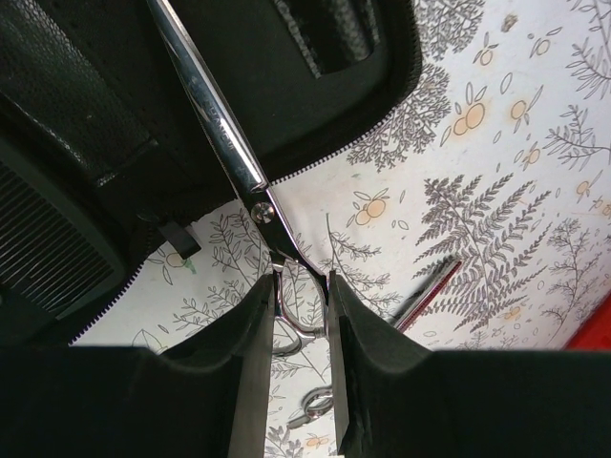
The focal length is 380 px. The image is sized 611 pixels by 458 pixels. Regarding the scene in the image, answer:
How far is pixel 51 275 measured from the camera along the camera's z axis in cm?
12.4

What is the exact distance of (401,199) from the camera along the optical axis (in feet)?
0.595

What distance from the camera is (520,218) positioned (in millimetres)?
220

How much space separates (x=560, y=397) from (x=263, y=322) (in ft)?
0.253

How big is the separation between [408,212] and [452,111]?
2.02 inches

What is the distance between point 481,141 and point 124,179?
0.155m

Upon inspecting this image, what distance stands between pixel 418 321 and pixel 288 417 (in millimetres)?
115

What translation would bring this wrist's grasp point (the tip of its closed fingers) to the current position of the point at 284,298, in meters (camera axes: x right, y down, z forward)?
(-0.009, 0.015, 0.046)

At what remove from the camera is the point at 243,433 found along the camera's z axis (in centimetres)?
7.3

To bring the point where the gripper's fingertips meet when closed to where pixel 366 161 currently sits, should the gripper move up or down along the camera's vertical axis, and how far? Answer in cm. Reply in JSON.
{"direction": "up", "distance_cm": 5.0}

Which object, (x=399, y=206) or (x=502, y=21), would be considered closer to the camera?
(x=502, y=21)

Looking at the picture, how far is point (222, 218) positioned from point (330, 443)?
0.813 feet

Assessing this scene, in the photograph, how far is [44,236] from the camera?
0.120 m

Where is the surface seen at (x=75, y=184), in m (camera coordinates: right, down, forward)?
(-0.074, -0.016, 0.119)

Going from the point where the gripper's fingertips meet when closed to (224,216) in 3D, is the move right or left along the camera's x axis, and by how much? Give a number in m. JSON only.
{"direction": "left", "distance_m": 0.032}

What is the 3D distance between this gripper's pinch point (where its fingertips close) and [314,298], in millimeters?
56

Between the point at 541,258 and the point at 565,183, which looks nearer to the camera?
the point at 565,183

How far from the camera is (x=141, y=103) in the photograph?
0.362 ft

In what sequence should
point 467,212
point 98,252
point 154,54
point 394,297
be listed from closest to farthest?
point 154,54, point 98,252, point 467,212, point 394,297

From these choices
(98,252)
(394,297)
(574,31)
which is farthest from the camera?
(394,297)

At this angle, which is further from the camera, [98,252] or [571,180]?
[571,180]

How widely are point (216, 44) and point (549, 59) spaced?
14.5cm

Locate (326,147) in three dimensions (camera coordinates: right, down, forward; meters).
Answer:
(0.007, -0.030, 0.131)

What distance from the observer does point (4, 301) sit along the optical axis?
0.123 meters

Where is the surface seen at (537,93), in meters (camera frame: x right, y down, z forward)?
(0.107, -0.064, 0.171)

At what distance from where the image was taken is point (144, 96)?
109mm

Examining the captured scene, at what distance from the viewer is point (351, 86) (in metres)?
0.127
